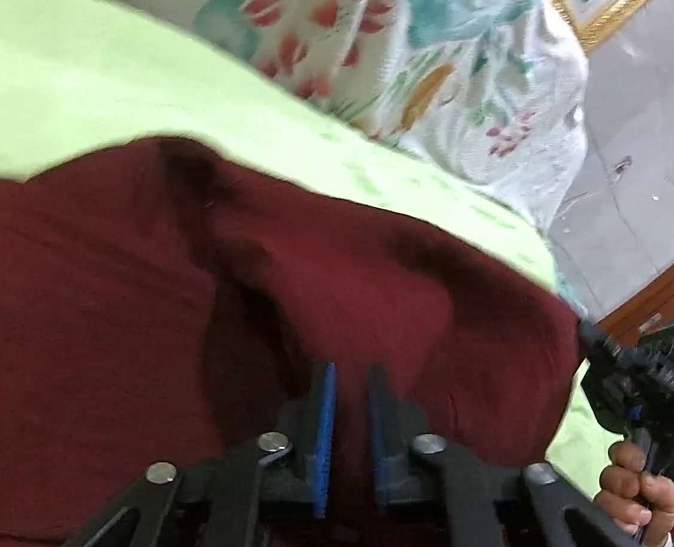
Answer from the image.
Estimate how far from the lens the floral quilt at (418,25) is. Around 36.9 cm.
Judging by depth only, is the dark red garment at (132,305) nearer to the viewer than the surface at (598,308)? Yes
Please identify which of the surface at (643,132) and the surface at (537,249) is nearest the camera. The surface at (537,249).
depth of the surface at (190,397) 14.9 cm or so.
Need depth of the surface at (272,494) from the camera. It's about 6.5 cm away.
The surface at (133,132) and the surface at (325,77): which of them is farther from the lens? The surface at (325,77), by depth.
